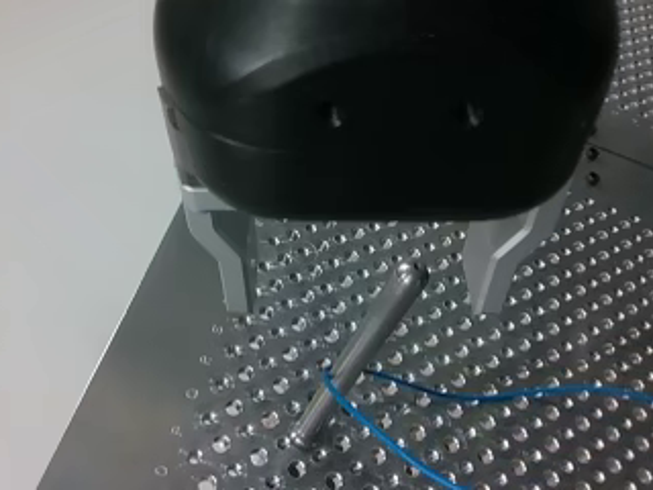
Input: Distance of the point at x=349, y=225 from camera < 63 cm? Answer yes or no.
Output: Yes
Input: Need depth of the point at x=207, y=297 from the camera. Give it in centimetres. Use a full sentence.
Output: The camera is separated from the point at x=207, y=297 by 35.4 cm.
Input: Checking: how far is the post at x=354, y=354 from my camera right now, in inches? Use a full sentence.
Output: The z-distance from the camera to the post at x=354, y=354 is 9.6 in.
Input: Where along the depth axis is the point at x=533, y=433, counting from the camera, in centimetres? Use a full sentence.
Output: From where the picture was taken, the point at x=533, y=433 is about 36.0 cm away.
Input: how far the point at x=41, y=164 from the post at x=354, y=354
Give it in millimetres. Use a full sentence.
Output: The real-world distance between the point at x=41, y=164 and the post at x=354, y=354 is approximately 244 mm.
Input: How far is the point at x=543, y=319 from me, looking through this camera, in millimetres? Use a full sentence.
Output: The distance from the camera to the point at x=543, y=319 is 410 mm.
